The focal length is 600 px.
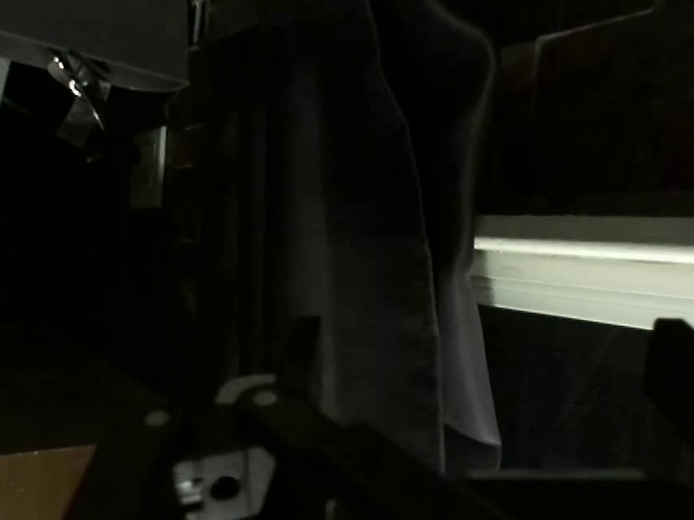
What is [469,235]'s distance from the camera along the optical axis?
14.55 inches

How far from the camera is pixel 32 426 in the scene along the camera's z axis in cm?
64.2

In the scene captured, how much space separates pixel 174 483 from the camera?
0.323 ft

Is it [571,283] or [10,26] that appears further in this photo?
[10,26]

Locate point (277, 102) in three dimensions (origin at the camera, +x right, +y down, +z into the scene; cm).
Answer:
(-5.0, -11.4, 43.8)

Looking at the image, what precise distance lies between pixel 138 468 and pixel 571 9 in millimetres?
358

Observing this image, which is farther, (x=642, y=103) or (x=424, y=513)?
(x=642, y=103)

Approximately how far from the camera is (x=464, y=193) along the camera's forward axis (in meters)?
0.36

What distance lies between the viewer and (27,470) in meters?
0.56

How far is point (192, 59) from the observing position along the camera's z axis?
554 mm

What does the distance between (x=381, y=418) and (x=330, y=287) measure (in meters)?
0.10

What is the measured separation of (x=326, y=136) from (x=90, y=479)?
1.094 feet

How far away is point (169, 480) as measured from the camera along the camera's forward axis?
0.10m

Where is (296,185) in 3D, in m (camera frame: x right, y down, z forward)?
(-0.035, -0.052, 0.422)

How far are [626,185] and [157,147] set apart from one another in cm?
69.0

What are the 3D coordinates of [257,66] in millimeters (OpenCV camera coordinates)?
(-68, -147, 465)

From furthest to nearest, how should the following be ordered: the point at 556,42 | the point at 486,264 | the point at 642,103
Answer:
1. the point at 486,264
2. the point at 556,42
3. the point at 642,103

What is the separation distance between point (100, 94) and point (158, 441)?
0.45 meters

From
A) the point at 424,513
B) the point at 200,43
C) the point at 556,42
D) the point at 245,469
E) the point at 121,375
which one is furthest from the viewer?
the point at 121,375

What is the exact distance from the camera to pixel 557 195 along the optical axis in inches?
14.08

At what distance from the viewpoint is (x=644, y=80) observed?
31.9 centimetres

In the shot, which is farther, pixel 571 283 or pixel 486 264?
pixel 486 264

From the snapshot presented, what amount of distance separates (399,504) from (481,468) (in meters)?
0.41
